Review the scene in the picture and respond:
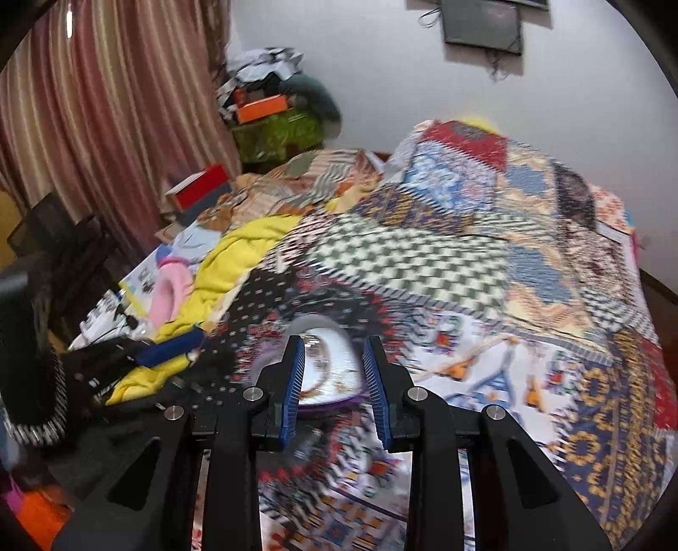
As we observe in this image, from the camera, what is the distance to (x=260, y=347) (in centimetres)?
28.7

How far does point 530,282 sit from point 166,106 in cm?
191.4

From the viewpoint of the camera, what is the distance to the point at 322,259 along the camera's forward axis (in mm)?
337

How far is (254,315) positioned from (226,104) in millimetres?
1681

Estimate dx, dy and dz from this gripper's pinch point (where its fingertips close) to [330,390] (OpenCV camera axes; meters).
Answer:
(-0.002, 0.058, 0.082)

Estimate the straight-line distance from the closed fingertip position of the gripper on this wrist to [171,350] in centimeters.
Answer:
11.7

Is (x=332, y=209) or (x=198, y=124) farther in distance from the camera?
(x=198, y=124)

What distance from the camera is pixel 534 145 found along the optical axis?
91.2 cm

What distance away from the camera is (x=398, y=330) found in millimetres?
265

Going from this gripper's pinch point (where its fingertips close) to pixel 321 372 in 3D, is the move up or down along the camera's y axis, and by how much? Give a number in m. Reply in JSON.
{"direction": "down", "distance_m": 0.046}

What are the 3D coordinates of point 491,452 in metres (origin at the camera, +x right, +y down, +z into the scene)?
(0.043, 0.046, 0.049)

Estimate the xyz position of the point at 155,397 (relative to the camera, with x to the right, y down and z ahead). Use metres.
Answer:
(-0.093, 0.062, 0.106)

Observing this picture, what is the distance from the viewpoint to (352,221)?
1.255 ft

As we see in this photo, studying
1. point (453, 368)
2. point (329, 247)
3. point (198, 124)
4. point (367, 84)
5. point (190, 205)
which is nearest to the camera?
point (453, 368)

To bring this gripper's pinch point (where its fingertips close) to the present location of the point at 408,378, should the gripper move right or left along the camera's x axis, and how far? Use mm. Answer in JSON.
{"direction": "right", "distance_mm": 27}

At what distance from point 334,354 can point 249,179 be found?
2.925 feet

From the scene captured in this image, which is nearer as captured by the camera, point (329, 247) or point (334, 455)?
point (334, 455)

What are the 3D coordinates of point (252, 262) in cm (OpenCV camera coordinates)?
(-13.9, -3.2, 45.4)

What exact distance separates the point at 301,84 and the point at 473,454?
1659mm

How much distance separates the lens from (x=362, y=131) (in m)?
1.49

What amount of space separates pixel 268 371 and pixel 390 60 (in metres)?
1.60

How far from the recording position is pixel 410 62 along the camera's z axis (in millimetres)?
989

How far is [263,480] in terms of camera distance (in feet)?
0.55

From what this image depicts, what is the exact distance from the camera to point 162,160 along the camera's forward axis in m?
1.28

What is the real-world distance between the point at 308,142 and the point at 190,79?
3.109 ft

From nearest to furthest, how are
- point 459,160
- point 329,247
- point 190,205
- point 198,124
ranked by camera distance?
point 329,247
point 459,160
point 190,205
point 198,124

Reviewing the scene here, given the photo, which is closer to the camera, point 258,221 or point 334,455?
point 334,455
